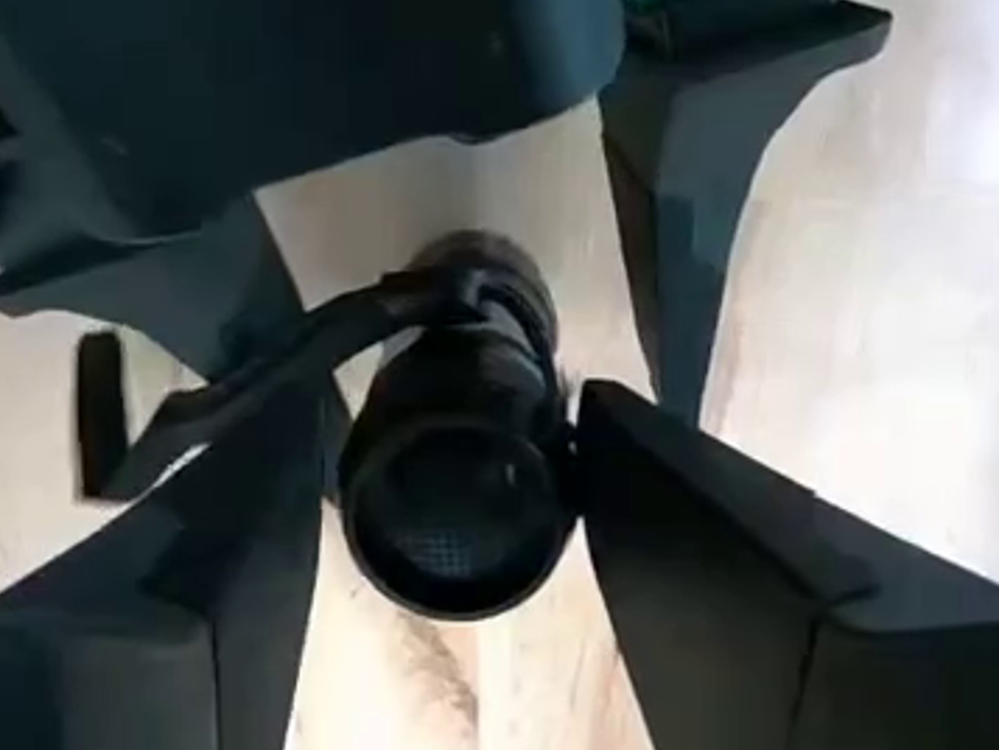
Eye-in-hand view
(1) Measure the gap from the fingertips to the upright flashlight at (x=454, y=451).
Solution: 0.5 inches
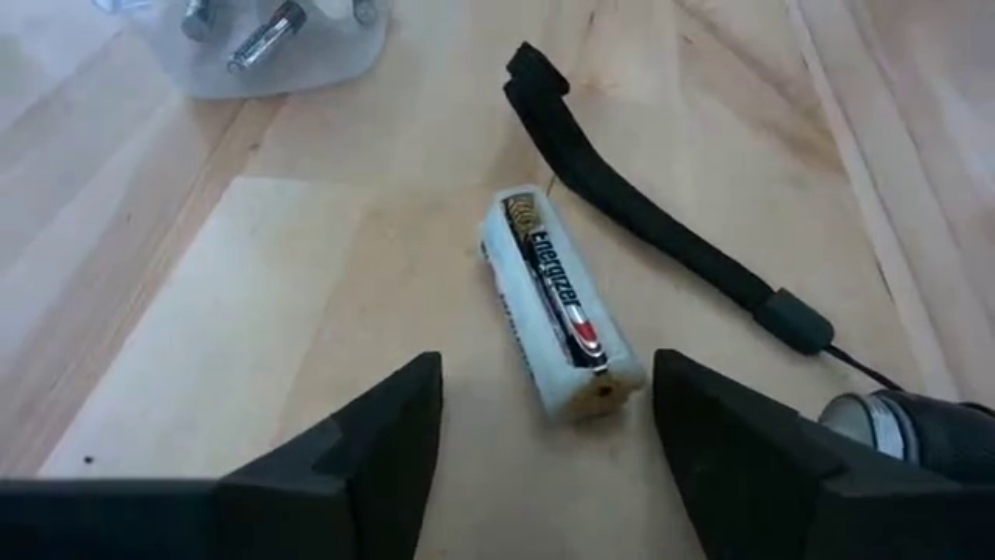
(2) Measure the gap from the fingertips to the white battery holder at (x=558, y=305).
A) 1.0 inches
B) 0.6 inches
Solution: B
